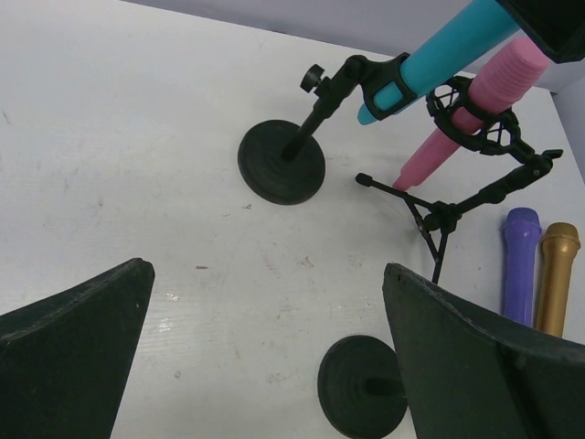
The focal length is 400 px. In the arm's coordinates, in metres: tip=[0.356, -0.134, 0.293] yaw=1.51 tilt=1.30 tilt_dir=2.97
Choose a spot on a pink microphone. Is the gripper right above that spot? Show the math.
Pink microphone: pixel (511, 72)
Where the gripper would land: (173, 343)
Error right in the image ≈ 0.229 m
Error up in the image ≈ 0.208 m
Image right, in the arm's axes = (cos(yaw), sin(yaw)) = (cos(1.51), sin(1.51)) = (0.061, 0.998)
Image up, in the arm's axes = (-sin(yaw), cos(yaw)) = (-0.998, 0.061)
Move = error right · image right + error up · image up = 0.229 · (0.061, 0.998) + 0.208 · (-0.998, 0.061) = (-0.194, 0.241) m
New position = tip + move = (0.356, -0.134) + (-0.194, 0.241) = (0.162, 0.107) m
Length of the move = √((-0.194)² + 0.241²) = 0.309 m
Lined up (within 0.02 m)? 0.309 ≥ 0.02, so no
